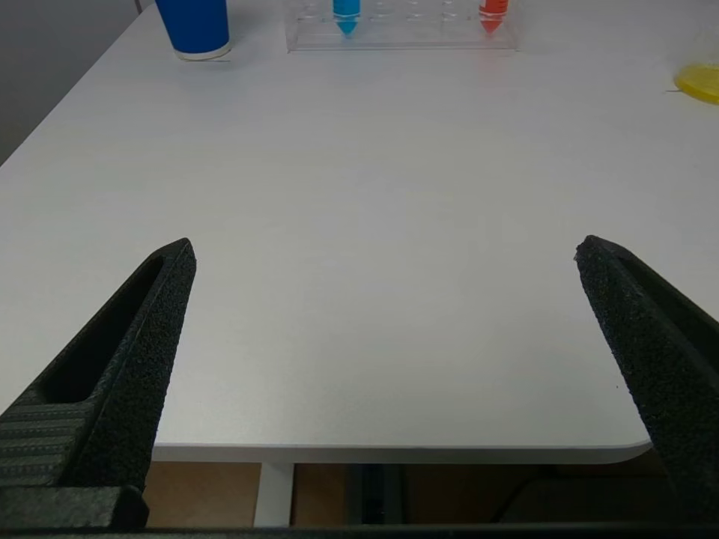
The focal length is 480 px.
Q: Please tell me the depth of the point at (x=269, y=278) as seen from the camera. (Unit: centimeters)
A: roughly 30.7 cm
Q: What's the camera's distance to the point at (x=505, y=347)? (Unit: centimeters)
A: roughly 27.0 cm
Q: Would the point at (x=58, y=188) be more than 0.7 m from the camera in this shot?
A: no
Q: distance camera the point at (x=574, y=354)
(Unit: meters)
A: roughly 0.267 m
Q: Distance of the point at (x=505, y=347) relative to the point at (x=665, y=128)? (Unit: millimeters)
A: roughly 279 mm
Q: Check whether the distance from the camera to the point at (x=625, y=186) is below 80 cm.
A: yes
